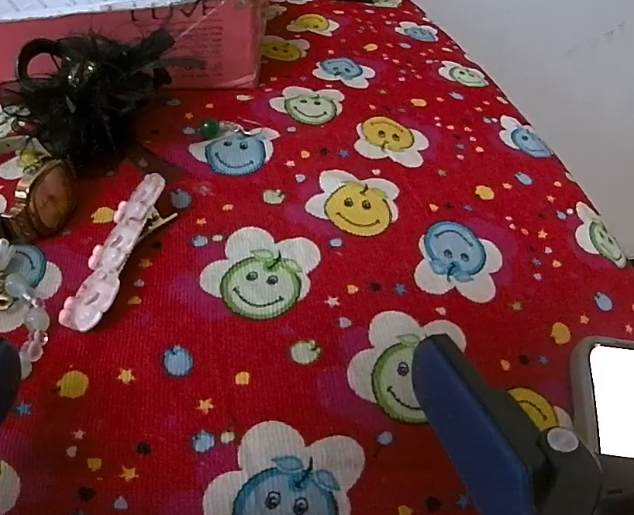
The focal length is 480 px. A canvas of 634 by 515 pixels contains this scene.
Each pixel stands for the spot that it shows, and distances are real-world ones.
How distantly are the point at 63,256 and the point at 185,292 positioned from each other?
1.85 inches

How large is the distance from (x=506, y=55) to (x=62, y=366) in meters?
0.54

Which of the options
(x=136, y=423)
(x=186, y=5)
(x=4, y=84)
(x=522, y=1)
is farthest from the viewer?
(x=522, y=1)

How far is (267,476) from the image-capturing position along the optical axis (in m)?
0.11

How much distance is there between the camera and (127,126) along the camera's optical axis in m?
0.19

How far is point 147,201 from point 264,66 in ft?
0.47

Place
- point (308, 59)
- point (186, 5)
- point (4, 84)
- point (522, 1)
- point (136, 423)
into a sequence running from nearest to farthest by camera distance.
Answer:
point (136, 423)
point (4, 84)
point (186, 5)
point (308, 59)
point (522, 1)

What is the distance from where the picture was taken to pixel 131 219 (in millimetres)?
147

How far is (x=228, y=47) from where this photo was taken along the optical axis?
22.0 cm

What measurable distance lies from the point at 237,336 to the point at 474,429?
7.6 centimetres

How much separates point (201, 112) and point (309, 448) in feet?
0.55

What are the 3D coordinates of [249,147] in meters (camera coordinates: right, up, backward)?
(-0.029, 0.048, -0.202)

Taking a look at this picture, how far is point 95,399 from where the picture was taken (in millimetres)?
116

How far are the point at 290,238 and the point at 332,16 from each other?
0.24 meters

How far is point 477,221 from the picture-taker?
190 mm

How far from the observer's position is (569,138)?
1.901 ft

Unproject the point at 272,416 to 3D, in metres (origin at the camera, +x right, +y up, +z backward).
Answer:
(-0.010, -0.043, -0.122)

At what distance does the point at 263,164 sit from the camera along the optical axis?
0.652 ft

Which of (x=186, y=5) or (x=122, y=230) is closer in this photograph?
(x=122, y=230)

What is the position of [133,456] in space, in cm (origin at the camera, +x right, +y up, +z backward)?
(-4.4, -5.2, -10.7)

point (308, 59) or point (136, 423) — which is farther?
point (308, 59)

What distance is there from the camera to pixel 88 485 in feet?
0.33

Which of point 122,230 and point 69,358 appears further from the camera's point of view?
point 122,230
